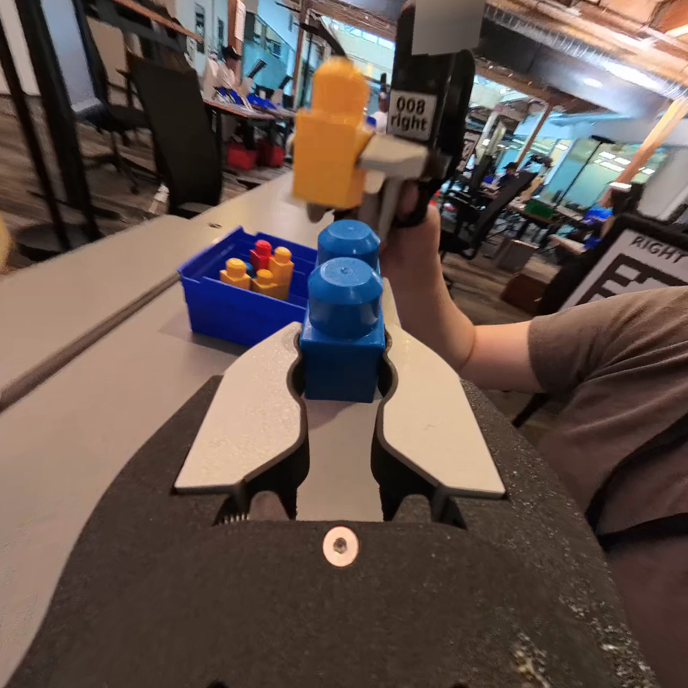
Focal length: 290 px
> How far is it from the blue bin at pixel x=231, y=309 over to the blue two-stud mega block at pixel x=340, y=334 (inches)? Leave out the unit.
12.8
> closer to camera: the orange block at pixel x=329, y=149 or pixel x=555, y=641?
pixel x=555, y=641
> What distance separates the blue two-stud mega block at pixel x=340, y=334 from the camera (inches)? Leave out the unit.
4.1
> Could you work out the distance between pixel x=518, y=320 and the grey table at pixel x=92, y=372 (inches)? Leave out the unit.
123.4
> Pixel x=552, y=10 further away than the grey table at pixel x=92, y=372?
yep
> in the picture how much farther away pixel x=528, y=316 is than pixel x=565, y=498
In inches, please. Leave out the unit.
114.2
> What's the depth of pixel x=546, y=47 in this frame (inches)? Leave out the unit.
168.5
> Is pixel x=103, y=187 more remote from the camera than the blue bin at pixel x=231, y=309?
yep
